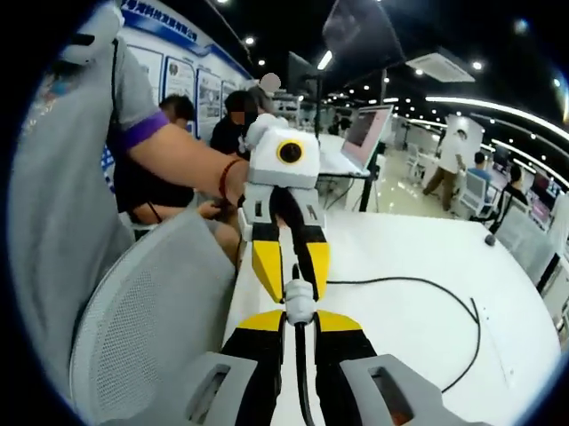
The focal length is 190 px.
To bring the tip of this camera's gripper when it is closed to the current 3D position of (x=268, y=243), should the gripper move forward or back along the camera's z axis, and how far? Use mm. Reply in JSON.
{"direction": "forward", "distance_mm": 34}

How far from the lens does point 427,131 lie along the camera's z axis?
4.151 m

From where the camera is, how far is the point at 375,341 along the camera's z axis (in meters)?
0.249

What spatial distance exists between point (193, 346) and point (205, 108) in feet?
9.256

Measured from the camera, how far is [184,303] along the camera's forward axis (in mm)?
231

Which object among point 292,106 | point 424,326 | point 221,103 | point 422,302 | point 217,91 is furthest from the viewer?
point 292,106

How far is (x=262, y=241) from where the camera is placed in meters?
0.160

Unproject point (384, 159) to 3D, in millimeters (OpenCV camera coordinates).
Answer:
(1040, -709, 1885)

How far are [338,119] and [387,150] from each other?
184.1 cm

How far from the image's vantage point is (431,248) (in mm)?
474

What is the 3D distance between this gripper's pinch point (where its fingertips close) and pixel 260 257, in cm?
5.0

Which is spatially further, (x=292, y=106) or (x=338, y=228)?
(x=292, y=106)

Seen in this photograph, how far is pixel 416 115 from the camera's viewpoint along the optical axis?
14.876 feet

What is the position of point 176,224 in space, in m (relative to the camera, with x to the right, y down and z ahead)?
(-0.185, 0.004, 0.259)

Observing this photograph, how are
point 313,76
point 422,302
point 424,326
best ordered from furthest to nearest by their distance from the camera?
1. point 313,76
2. point 422,302
3. point 424,326

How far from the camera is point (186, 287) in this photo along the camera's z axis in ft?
0.803

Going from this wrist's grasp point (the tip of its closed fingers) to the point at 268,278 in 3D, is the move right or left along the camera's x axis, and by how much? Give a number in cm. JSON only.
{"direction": "left", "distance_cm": 2.3}

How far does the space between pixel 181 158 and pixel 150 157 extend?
0.070 m

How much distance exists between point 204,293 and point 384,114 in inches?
26.49

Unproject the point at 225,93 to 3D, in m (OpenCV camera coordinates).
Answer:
(-1.187, -2.254, 2.606)

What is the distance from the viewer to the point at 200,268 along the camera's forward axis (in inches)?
11.26

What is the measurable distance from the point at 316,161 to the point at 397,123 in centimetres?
636.9

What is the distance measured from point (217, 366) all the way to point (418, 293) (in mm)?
432

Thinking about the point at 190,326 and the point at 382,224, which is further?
the point at 382,224

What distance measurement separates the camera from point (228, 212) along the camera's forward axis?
3.140 feet

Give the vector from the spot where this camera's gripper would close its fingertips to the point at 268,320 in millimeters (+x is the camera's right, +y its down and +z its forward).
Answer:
(-16, -10, -37)

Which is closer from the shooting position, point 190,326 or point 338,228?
point 190,326
